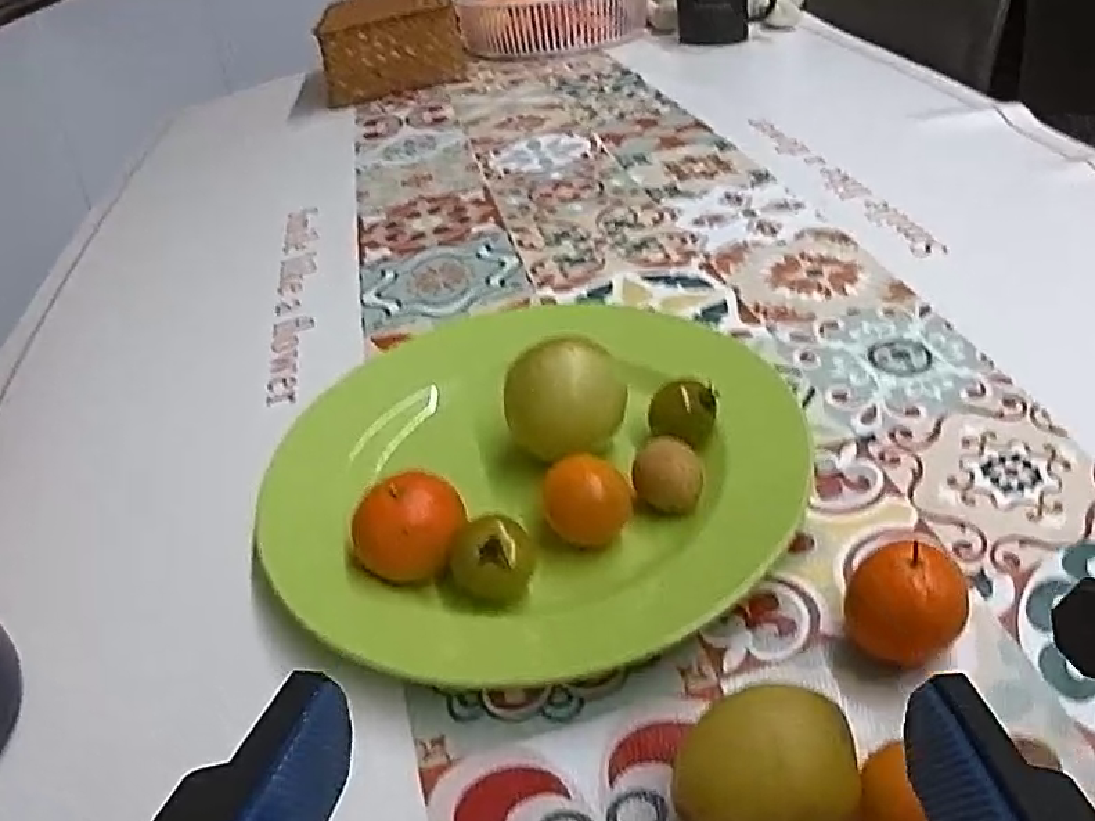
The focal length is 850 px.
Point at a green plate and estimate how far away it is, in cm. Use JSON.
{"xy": [425, 402], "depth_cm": 38.2}
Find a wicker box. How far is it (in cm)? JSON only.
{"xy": [395, 39], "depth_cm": 82.5}
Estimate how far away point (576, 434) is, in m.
0.32
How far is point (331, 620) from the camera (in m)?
0.27
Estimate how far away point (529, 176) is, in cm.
61.5
